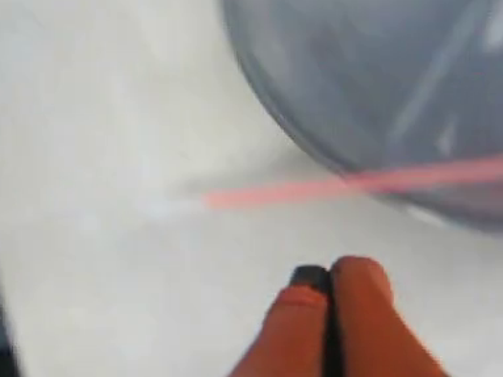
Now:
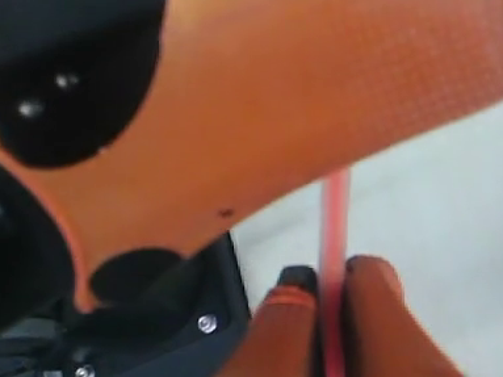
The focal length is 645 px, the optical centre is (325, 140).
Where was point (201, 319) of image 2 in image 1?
out of view
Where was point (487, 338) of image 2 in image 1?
[171, 49]
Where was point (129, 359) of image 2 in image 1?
out of view
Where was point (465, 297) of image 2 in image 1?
[149, 14]
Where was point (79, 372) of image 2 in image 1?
out of view
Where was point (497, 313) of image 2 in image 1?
[179, 23]
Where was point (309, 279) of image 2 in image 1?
on the gripper
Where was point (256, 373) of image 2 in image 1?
on the gripper
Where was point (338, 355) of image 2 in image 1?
on the gripper
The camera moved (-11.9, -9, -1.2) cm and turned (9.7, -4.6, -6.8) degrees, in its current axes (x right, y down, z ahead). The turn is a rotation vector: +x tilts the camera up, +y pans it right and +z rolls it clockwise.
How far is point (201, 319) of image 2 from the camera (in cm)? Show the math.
Same point in image 1: out of view, so can't triangulate
Depth by eye ≈ 32.7 cm
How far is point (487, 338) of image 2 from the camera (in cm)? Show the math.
Same point in image 1: (171, 49)
Lens distortion: small
Corrected for the turn = (171, 49) rotated by (-9.7, 4.6, 6.8) degrees = (231, 145)
Shift in x = 231 - 487 = -256 px
Pixels from centre = 231 - 325 = -94 px
Depth = (focal length * move right - pixels from centre * move ahead) / shift = (645 * (-11.9) - (-94) * (-1.2)) / (-256) = (-7675.5 - 112.8) / (-256) = -7788.3 / (-256) = 30.4 cm
